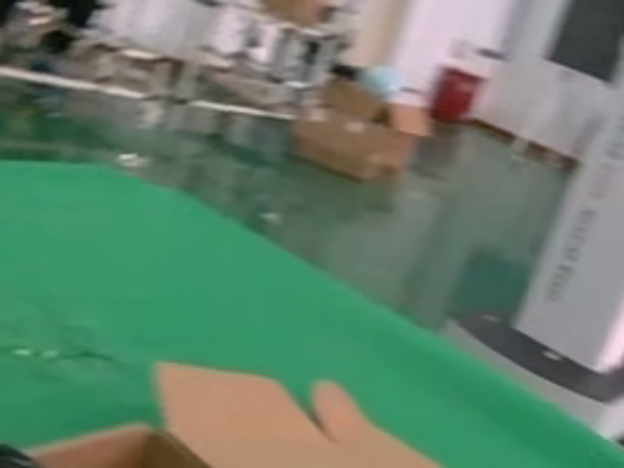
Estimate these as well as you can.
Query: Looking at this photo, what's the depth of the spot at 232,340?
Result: I'd say 0.69 m.
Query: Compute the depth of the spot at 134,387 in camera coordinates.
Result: Close to 0.58 m.
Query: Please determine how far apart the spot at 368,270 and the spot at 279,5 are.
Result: Close to 2.37 m.
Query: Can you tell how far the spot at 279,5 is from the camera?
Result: Roughly 5.49 m.
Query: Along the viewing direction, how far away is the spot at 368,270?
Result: I'd say 3.67 m.
